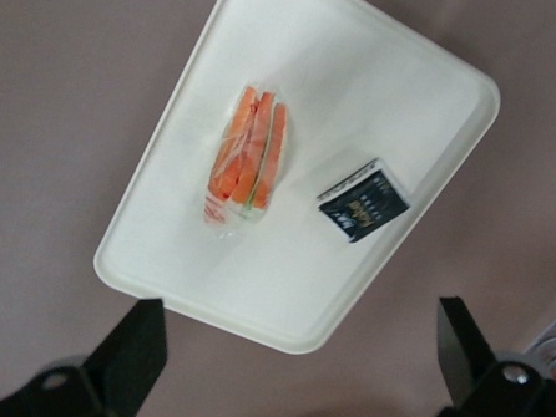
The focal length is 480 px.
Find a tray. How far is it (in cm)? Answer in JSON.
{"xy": [343, 64], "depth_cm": 42.5}
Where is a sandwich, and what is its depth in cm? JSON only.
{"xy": [248, 156], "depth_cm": 37.7}
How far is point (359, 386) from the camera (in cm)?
59.6
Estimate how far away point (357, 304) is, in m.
0.540
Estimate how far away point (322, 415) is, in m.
0.614
